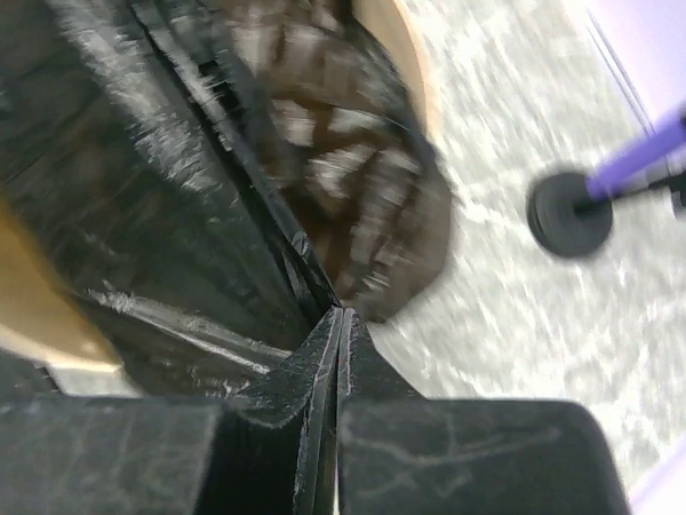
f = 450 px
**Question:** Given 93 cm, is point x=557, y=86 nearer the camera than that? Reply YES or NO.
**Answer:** YES

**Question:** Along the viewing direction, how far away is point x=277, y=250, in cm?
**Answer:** 17.0 cm

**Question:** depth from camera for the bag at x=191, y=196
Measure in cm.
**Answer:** 17.6 cm

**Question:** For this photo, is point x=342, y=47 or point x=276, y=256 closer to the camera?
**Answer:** Point x=276, y=256

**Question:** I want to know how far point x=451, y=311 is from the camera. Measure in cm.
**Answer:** 47.6 cm

